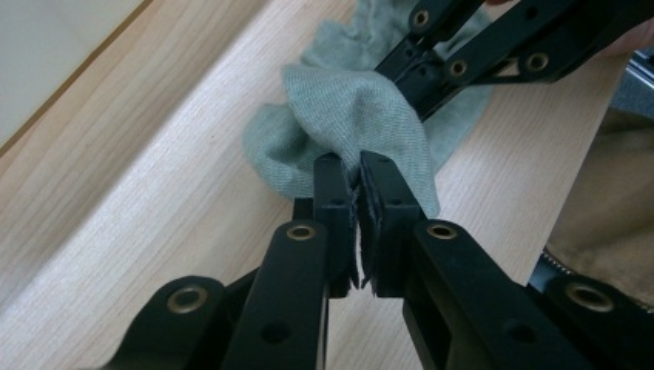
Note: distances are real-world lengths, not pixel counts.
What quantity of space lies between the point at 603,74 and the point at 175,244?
0.764ft

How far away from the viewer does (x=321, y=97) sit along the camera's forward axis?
8.6 cm

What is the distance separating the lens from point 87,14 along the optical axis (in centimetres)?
12.9

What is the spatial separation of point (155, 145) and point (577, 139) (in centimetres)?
20.4

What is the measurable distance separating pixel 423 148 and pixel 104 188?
126 mm

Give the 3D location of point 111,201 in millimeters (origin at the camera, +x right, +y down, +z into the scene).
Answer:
(-88, 7, 136)

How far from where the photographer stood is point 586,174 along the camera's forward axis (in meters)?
0.218

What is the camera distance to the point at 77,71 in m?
0.141

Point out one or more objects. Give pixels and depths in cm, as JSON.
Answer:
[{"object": "sock", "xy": [347, 116], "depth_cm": 8.9}]

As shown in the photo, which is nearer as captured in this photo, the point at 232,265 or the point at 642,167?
the point at 232,265

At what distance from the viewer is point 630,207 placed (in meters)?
0.207

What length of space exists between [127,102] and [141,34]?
0.110 ft

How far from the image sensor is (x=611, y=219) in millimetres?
208

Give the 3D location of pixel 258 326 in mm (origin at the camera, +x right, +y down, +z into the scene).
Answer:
(-10, 21, 50)

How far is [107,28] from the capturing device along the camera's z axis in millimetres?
141

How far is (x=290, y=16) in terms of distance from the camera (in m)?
0.164

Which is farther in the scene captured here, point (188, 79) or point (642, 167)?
point (642, 167)

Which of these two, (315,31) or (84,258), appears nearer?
(84,258)
